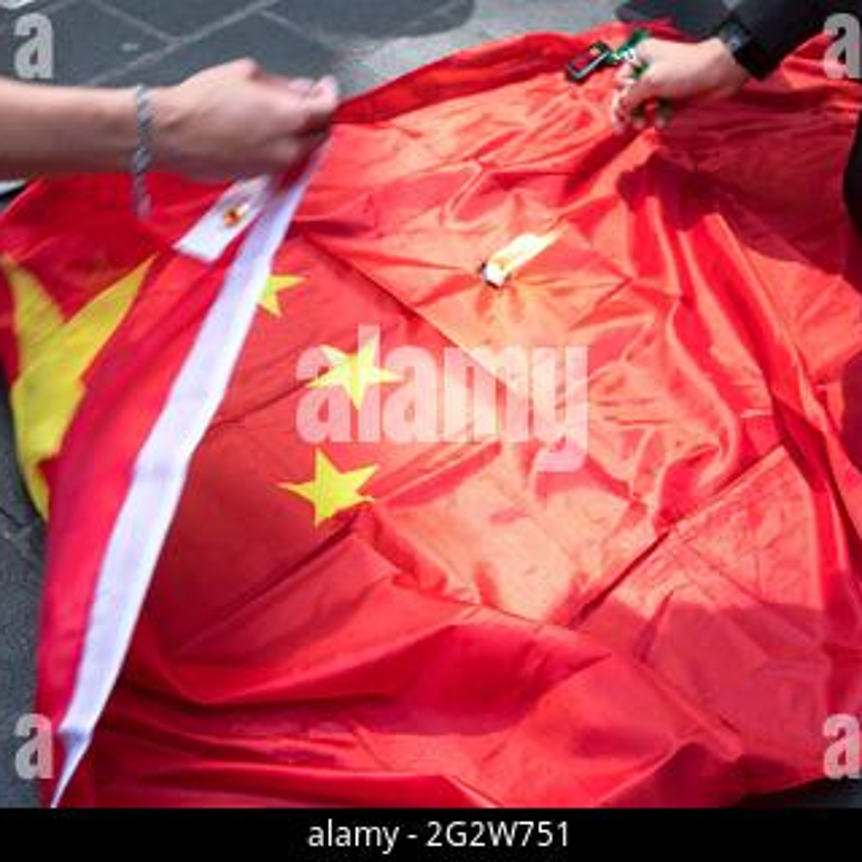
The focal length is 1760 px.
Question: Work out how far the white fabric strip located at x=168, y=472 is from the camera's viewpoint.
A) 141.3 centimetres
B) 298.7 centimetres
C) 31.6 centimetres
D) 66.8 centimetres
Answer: A

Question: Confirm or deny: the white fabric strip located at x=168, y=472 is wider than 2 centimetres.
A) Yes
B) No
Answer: A

